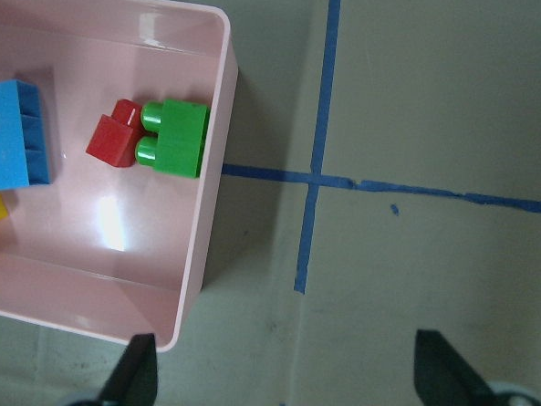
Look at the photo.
How far off is the green block located at (173,152) from whoever took this picture (m)? Tell me briefly.
=> Roughly 0.358m from the viewpoint.
How much farther forward along the gripper's axis is the red block located at (117,136) than the fingertips (m)? Tell me briefly.
=> Estimated 0.216m.
What distance lies between the blue block located at (11,139) and the tips of the gripper (m)? Tell me briefly.
=> Approximately 0.325m.
how far left or right do the fingers have to go to be in line with the box located at (97,255)
(Unit: m) Tell me briefly.
=> Estimate: 0.162m left.
how much further forward from the jaw tips to the box located at (97,255)
(Unit: m) Tell me briefly.
=> Around 0.242m forward.
Is the red block located at (117,136) positioned to the left or right of the gripper in this frame? Tell me briefly.
=> From what I can see, left.
What lateral offset separates the green block located at (173,152) from the gripper's fingertips (m)? Tell me briefly.
=> It comes to 0.080m left.
